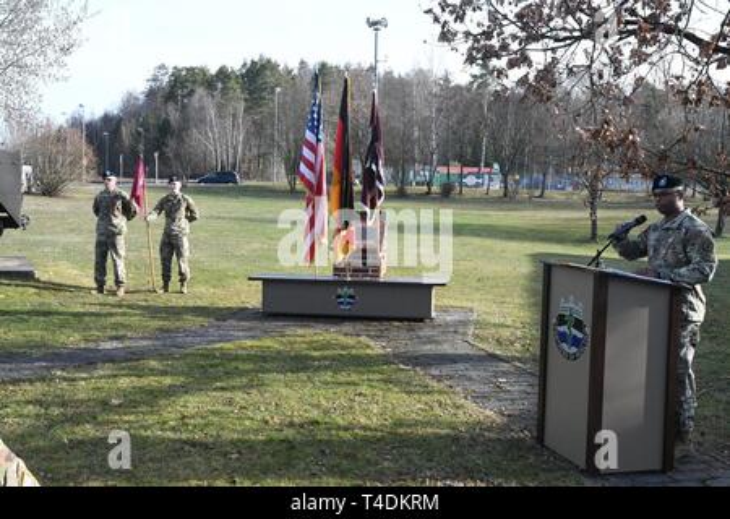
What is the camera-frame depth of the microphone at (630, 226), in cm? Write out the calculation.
Edge pixels: (611, 240), (644, 214)
Physical size across the view ≈ 30.0 cm
Size in the image = √((644 − 611)² + (240 − 214)²) = 42 px
Focal length ≈ 850 px
Depth = focal length × physical size / size in the image = 850 × 30.0 / 42 = 607.1 cm
